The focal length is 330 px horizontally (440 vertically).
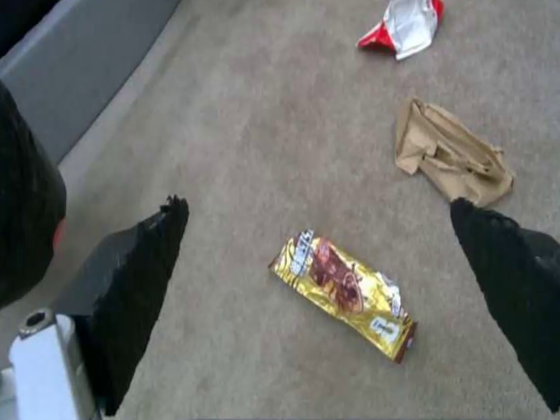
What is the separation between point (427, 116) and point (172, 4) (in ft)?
2.76

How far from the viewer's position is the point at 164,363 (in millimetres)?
464

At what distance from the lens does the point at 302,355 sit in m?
0.41

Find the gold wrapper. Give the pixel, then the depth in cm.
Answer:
(343, 294), 41.2 cm

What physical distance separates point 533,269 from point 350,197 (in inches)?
16.13

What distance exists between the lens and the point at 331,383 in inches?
14.92

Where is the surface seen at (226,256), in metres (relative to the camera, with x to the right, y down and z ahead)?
(-0.084, 0.055, 0.515)

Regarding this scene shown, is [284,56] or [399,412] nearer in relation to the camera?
[399,412]

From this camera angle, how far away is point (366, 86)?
58.5 cm

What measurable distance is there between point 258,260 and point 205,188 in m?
0.17

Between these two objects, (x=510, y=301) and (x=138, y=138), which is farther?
(x=138, y=138)

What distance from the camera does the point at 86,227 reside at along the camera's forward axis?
25.99 inches

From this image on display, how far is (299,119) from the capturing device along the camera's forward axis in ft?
1.98

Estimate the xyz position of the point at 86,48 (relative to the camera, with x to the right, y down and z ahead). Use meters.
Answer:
(-0.466, -0.292, 0.798)

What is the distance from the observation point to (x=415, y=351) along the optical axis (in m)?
0.36

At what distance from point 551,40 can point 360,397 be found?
1.692 ft

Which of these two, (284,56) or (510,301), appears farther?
(284,56)

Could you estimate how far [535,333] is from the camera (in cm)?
8.3
